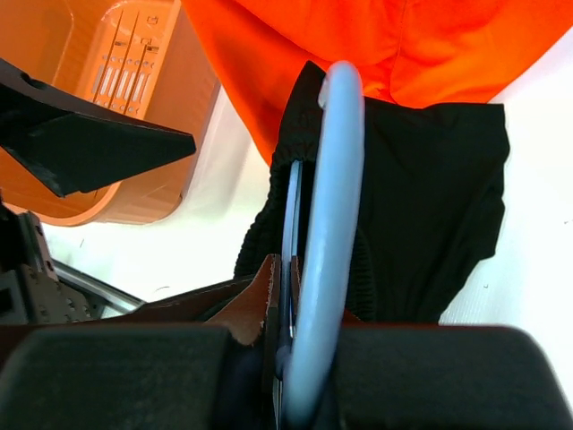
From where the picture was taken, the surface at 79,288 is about 54.2 centimetres away.
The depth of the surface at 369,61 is 38.5 centimetres.
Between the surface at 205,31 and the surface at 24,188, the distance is 38.9 centimetres.
